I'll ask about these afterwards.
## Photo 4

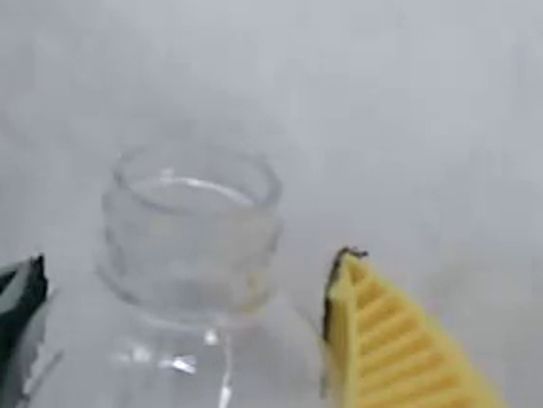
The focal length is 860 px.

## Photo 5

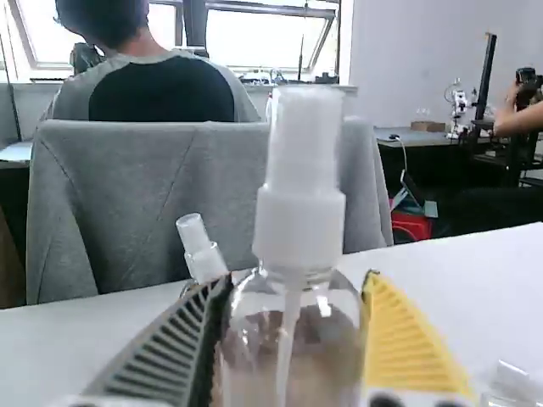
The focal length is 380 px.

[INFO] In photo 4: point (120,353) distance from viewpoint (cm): 11
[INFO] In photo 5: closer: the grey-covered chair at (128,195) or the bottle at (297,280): bottle
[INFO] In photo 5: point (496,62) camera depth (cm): 267
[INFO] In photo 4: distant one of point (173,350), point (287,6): point (287,6)
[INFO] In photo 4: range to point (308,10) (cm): 14
